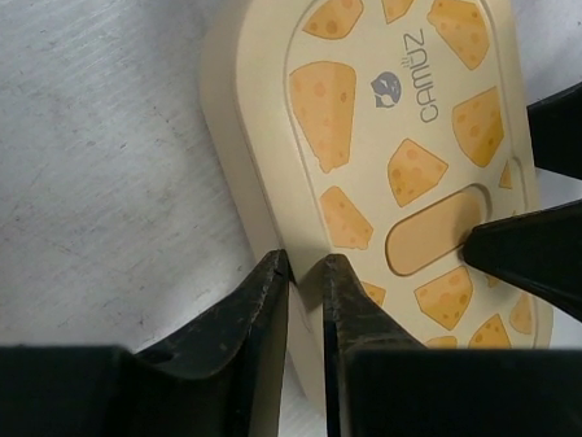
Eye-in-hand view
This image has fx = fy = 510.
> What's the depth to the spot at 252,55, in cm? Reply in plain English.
From where the picture was taken, the spot at 252,55 is about 12.7 centimetres away.
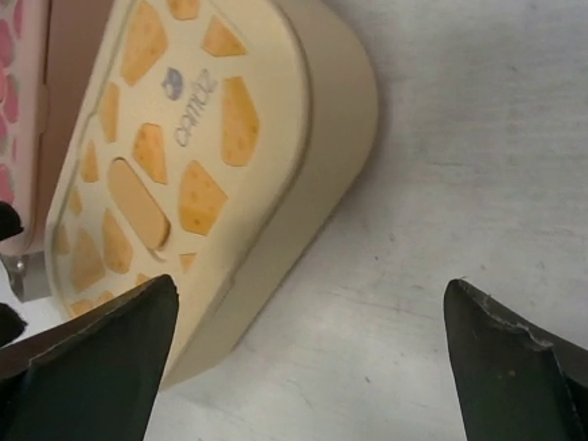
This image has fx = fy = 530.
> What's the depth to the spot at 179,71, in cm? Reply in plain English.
From where the picture was taken, the spot at 179,71 is about 17.7 centimetres away.
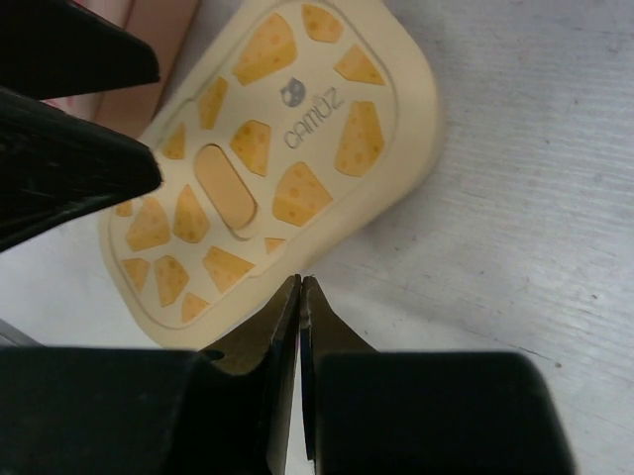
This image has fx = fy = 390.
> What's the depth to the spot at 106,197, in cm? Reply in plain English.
From where the picture was taken, the spot at 106,197 is about 10.8 centimetres away.
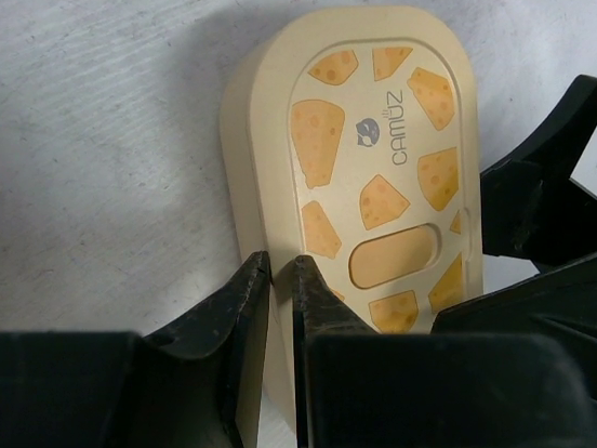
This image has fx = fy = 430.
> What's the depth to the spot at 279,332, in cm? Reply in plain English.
From where the picture was taken, the spot at 279,332 is about 15.6 centimetres away.
